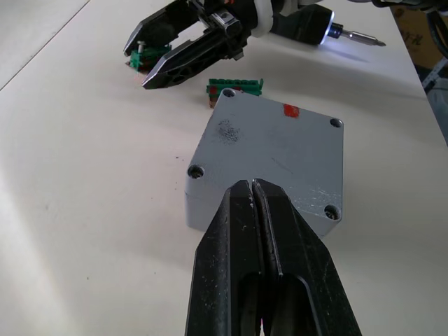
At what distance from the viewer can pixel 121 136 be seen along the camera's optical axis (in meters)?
0.21

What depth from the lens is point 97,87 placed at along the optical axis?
0.24m

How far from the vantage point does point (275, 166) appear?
0.473 ft

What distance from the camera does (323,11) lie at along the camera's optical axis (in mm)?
285

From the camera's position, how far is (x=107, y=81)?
246 mm

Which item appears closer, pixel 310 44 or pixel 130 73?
pixel 130 73

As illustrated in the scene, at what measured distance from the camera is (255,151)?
14.9 cm

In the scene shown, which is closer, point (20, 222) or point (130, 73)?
point (20, 222)

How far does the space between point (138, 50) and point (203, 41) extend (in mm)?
68

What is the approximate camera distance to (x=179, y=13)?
228 millimetres

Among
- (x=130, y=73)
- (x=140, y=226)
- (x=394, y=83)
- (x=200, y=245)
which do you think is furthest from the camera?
(x=394, y=83)

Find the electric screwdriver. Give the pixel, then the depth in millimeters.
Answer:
[312, 24], 292 millimeters

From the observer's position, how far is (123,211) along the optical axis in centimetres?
17.8

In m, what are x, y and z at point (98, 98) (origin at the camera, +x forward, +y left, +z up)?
(0.234, 0.107, 0.059)

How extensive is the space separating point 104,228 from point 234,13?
0.17 metres

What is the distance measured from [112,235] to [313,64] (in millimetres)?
259

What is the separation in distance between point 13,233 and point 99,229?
5.0 cm

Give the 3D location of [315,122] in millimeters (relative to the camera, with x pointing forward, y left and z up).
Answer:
(167, -56, 27)
